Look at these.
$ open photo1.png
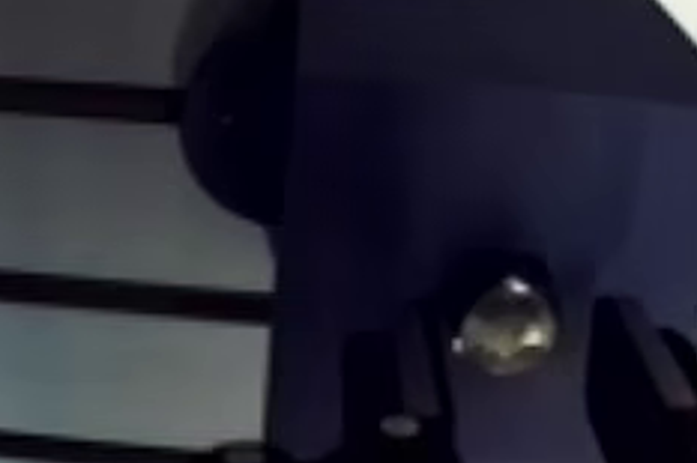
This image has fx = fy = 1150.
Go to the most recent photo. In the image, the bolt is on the right.
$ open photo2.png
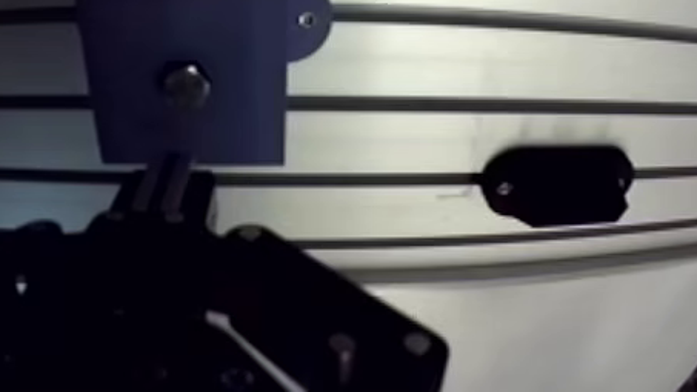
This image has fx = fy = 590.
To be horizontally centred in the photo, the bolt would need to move right.
